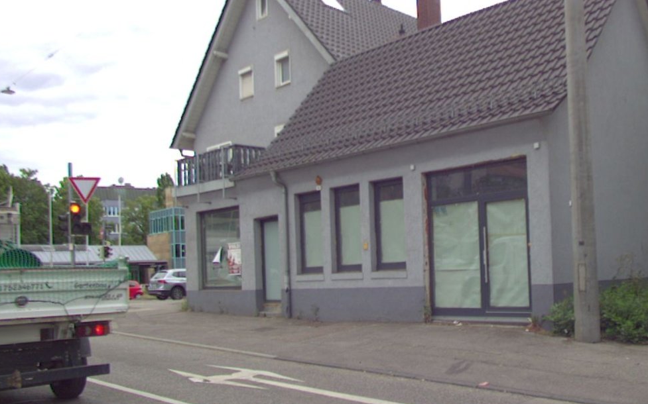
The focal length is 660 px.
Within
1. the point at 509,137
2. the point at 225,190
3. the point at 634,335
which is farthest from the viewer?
the point at 225,190

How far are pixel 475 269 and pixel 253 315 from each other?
267 inches

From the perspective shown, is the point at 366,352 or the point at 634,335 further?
the point at 366,352

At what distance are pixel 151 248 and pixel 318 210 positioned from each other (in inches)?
2364

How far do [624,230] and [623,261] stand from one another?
0.59 metres

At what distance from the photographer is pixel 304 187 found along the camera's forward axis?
15642 millimetres

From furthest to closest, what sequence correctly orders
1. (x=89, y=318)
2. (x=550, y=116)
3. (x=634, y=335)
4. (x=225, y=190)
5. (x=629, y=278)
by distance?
(x=225, y=190) > (x=629, y=278) > (x=550, y=116) > (x=634, y=335) > (x=89, y=318)

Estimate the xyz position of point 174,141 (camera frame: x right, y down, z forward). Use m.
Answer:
(-5.90, -2.32, 27.36)

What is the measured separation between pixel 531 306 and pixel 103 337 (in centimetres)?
716

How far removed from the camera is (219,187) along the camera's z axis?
58.5ft

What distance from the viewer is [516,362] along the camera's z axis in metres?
8.95

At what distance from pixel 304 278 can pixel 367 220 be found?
2605 mm

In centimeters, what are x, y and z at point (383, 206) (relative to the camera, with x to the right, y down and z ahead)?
(129, 9, 1406)

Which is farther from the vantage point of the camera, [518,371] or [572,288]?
[572,288]

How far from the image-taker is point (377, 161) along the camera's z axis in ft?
44.7

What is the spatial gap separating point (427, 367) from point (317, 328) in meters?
5.80

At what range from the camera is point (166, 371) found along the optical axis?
10362 mm

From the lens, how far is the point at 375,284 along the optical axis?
13.8 meters

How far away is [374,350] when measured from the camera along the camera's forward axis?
10.8m

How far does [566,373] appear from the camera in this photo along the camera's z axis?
8018mm

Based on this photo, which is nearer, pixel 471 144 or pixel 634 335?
pixel 634 335

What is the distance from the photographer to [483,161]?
468 inches

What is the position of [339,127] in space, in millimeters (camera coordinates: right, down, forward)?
(417, -1743, 16286)
